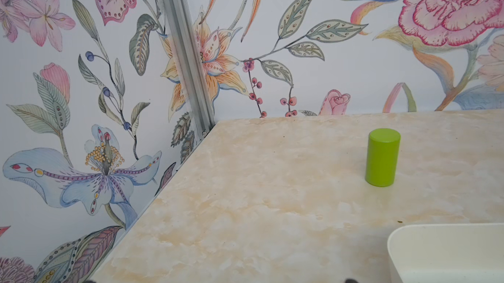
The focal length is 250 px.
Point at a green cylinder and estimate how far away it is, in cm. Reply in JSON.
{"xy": [383, 138], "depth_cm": 26.1}
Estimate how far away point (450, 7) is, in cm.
35.0
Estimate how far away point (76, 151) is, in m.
0.319
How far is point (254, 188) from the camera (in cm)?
33.1
